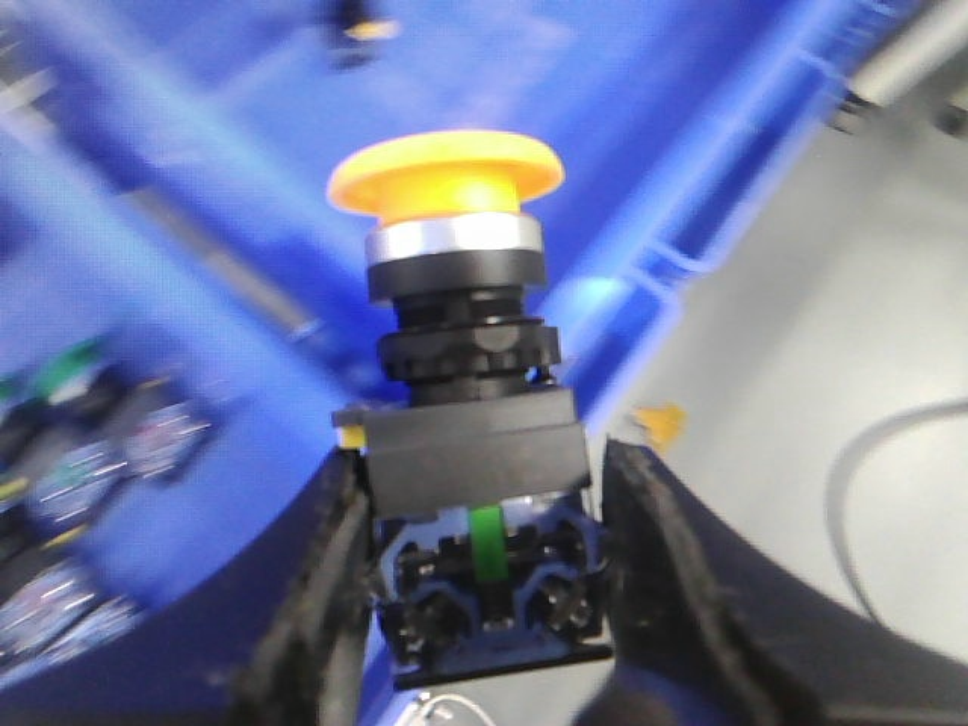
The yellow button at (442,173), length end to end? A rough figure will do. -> I'd guess 4 cm.
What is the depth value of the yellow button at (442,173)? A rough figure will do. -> 11 cm or so.
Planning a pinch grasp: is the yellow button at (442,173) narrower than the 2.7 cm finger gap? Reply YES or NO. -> YES
